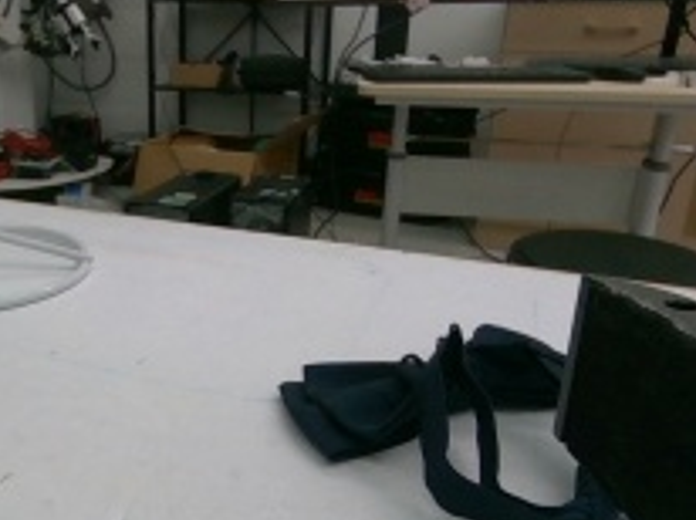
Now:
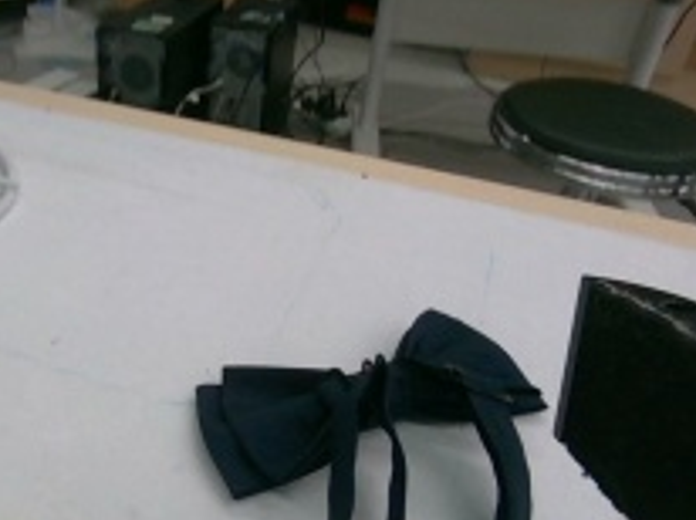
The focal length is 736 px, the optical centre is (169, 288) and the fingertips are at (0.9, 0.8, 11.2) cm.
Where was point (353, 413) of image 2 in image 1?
[436, 374]
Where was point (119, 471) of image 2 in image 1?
[217, 446]
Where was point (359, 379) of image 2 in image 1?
[436, 354]
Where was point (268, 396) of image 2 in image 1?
[351, 380]
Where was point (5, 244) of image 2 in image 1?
[85, 299]
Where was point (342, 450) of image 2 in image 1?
[431, 404]
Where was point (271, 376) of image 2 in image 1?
[351, 368]
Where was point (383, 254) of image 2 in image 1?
[434, 300]
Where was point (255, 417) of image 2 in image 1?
[341, 394]
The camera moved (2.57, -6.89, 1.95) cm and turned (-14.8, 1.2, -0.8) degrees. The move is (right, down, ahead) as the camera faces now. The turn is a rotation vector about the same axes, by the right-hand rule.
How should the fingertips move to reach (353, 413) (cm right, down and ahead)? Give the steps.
In image 1: (436, 374)
Lens distortion: small
Without the rotation = (436, 374) rotated by (14.8, -1.2, 0.8) degrees = (419, 186)
Shift in y = 186 - 413 = -227 px
Pixels from centre = 186 - 288 = -102 px
Depth = (focal length * move down - pixels from centre * move ahead) / shift = (736 * (-6.89) - (-102) * 1.95) / (-227) = (-5071.04 - (-198.9)) / (-227) = -4872.14 / (-227) = 21.5 cm
Right of the camera = (x - centre x) * depth / focal length = (353 - 169) * 21.5 / 736 = 5.4 cm
Down from the camera = (y - centre y) * depth / focal length = (413 - 288) * 21.5 / 736 = 3.7 cm
Offset = (right, down, depth) - fingertips = (5.4, 3.7, 21.5) - (0.9, 0.8, 11.2) = (4.5, 2.9, 10.3) cm
Between the fingers? no
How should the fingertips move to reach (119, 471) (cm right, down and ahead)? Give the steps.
In image 1: (217, 446)
Lens distortion: small
Without the rotation = (217, 446) rotated by (14.8, -1.2, 0.8) degrees = (200, 254)
Shift in y = 254 - 471 = -217 px
Pixels from centre = 254 - 288 = -34 px
Depth = (focal length * move down - pixels from centre * move ahead) / shift = (736 * (-6.89) - (-34) * 1.95) / (-217) = (-5071.04 - (-66.3)) / (-217) = -5004.74 / (-217) = 23.1 cm
Right of the camera = (x - centre x) * depth / focal length = (119 - 169) * 23.1 / 736 = -1.6 cm
Down from the camera = (y - centre y) * depth / focal length = (471 - 288) * 23.1 / 736 = 5.7 cm
Offset = (right, down, depth) - fingertips = (-1.6, 5.7, 23.1) - (0.9, 0.8, 11.2) = (-2.5, 4.9, 11.9) cm
Between the fingers? no
